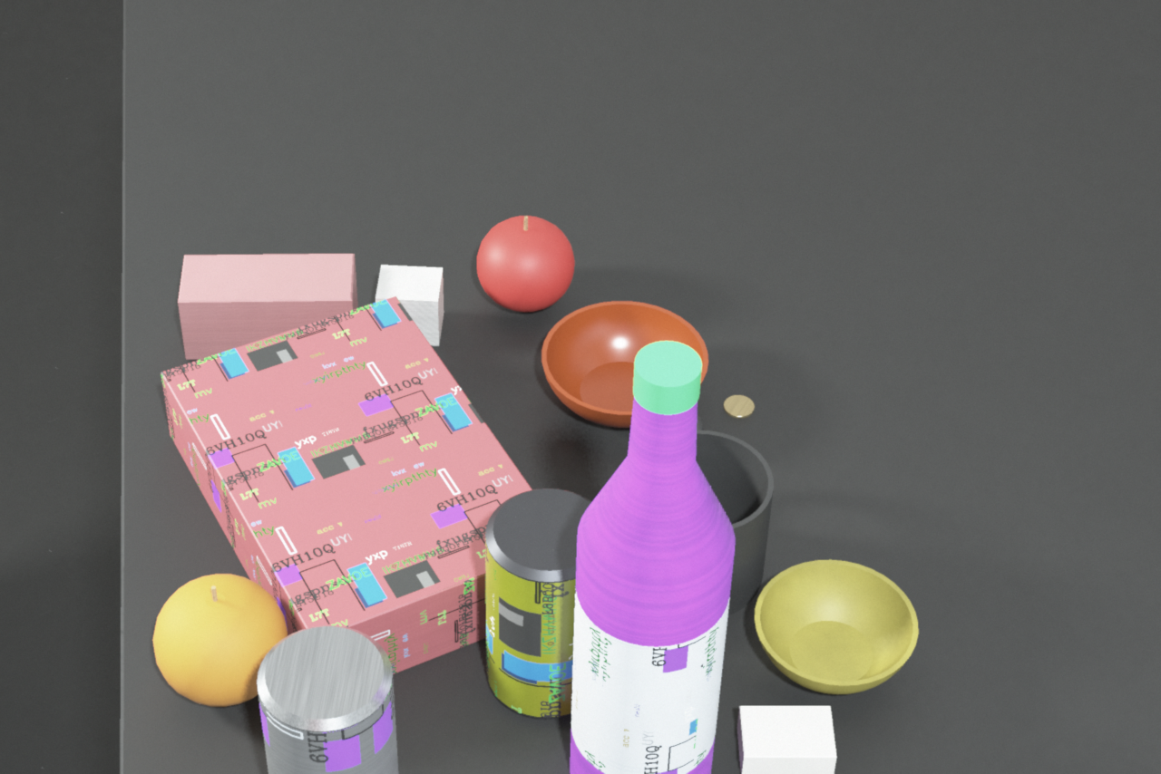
> Please report the distance between the lens and the bowl at <607, 355>.
a: 2.14m b: 1.41m
b: 1.41m
> Is the block at <786, 740> less than 2m from the camera?
a: Yes b: No
a: Yes
> If you measured straight from the block at <786, 740> to the bowl at <607, 355> with a ruler, what would you get?
a: 0.67m b: 0.33m
b: 0.33m
> Who's closer to the camera, the spot at <1000, 604> or the spot at <695, 434>?
a: the spot at <1000, 604> b: the spot at <695, 434>
b: the spot at <695, 434>
> Camera-to-spot at <986, 611> range?
a: 1.27m b: 0.44m c: 0.74m
a: 1.27m
